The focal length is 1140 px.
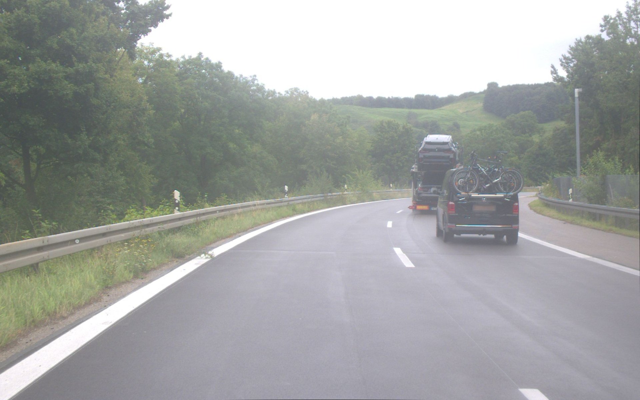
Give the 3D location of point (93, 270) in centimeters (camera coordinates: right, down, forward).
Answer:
(-315, 103, 1606)

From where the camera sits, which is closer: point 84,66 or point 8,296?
point 8,296

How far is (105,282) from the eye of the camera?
15.2 m

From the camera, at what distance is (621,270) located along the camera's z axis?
69.5 ft

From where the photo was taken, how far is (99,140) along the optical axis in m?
30.8

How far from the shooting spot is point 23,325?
1067 centimetres

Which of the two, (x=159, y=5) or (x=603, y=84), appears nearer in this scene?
(x=159, y=5)

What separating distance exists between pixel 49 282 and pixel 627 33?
47.9m

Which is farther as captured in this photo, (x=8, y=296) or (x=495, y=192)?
(x=495, y=192)

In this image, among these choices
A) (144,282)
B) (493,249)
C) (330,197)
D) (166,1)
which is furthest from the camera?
(330,197)

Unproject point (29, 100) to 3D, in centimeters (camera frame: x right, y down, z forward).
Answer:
(-760, -250, 3008)

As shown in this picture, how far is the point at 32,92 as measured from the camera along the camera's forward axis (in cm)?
2768

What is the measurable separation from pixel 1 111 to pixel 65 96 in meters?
1.82

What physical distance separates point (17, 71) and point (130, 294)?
564 inches

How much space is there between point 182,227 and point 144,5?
80.6 ft

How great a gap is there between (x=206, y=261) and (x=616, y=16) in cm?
5229

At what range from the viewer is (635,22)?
58.1 m

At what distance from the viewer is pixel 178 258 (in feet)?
69.3

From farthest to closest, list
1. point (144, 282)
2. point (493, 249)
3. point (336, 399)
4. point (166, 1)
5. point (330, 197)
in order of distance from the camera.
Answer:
point (330, 197), point (166, 1), point (493, 249), point (144, 282), point (336, 399)

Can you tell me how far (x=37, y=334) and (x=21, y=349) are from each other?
0.81 metres

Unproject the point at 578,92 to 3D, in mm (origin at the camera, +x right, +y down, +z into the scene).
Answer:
(15622, -6162, 68458)

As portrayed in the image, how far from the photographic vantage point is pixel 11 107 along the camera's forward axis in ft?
96.4

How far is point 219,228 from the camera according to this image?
1156 inches
